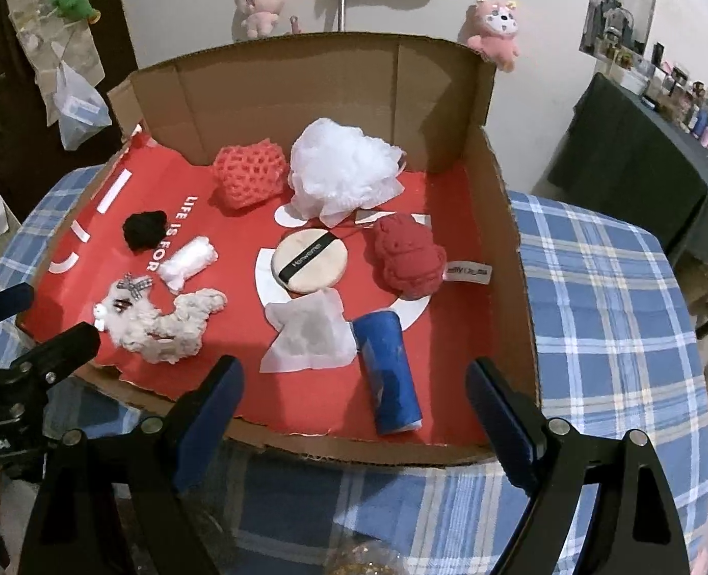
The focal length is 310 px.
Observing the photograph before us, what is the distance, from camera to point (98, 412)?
16.3 centimetres

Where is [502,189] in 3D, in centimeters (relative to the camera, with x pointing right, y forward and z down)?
(9.3, 17.3, -6.0)

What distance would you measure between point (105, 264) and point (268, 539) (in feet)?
0.86

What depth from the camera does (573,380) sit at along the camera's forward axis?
18.1cm

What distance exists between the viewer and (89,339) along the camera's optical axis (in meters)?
0.11

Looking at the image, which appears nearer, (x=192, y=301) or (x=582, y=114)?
(x=192, y=301)

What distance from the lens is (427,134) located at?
0.26 m

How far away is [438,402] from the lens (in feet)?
0.58

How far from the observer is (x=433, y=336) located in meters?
0.20

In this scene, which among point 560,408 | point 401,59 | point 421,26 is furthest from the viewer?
point 421,26

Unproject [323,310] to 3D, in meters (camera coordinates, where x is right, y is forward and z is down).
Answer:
(-0.018, 0.193, 0.014)

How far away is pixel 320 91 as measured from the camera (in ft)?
0.79

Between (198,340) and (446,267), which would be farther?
(446,267)

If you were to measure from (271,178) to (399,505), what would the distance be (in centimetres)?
26.5

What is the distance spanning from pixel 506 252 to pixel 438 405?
99 mm

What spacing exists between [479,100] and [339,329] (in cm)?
21.3

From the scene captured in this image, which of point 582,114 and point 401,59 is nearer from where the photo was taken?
point 401,59

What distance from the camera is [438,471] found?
0.16 meters

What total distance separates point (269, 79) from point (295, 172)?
99mm

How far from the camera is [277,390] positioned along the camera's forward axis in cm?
18.4

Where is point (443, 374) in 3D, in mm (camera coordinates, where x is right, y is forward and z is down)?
(56, 188, 55)

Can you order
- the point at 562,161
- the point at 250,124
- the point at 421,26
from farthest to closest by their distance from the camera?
the point at 562,161, the point at 421,26, the point at 250,124

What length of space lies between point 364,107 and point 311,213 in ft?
0.36
